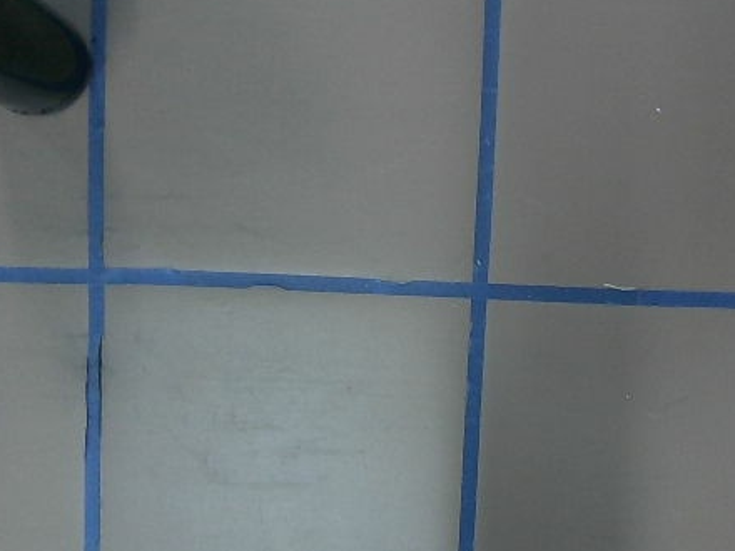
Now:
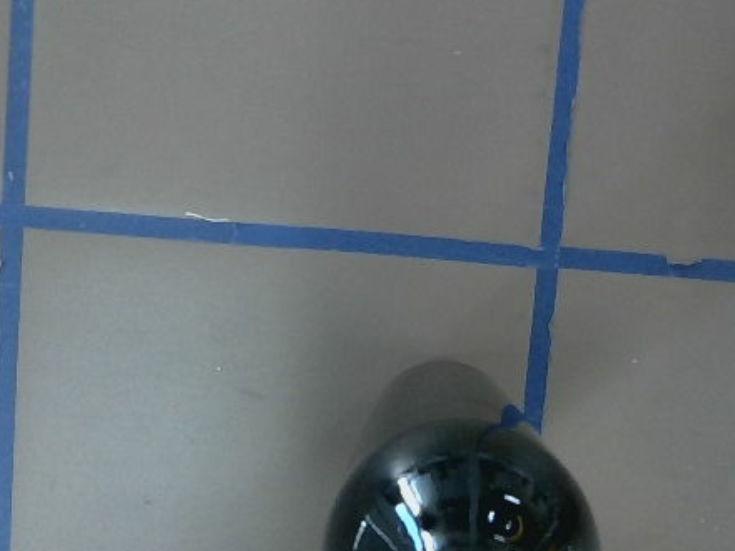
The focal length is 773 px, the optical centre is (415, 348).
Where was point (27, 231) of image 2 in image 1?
[489, 301]
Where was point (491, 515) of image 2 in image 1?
out of view
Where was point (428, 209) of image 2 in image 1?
out of view
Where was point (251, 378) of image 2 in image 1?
[650, 402]
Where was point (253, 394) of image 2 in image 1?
[651, 414]
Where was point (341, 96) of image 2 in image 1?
[717, 195]
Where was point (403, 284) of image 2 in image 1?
out of view
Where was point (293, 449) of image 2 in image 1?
[681, 454]
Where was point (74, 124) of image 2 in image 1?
[524, 224]
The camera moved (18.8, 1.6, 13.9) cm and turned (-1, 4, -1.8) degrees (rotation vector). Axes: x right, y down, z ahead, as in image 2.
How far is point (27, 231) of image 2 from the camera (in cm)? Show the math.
In image 1: (489, 301)
Lens distortion: small
With the camera's turn undone = (489, 301) rotated by (1, -4, 1.8) degrees = (437, 289)
Disparity in x = 437 - 27 = 410 px
Pixels from centre = 437 - 415 = 22 px
Depth = (focal length * move right - pixels from centre * move ahead) / disparity = (773 * 18.8 - 22 * 13.9) / 410 = (14532.4 - 305.8) / 410 = 14226.6 / 410 = 34.7 cm
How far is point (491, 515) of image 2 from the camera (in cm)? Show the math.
In image 1: out of view, so can't triangulate
Estimated depth ≈ 18.5 cm
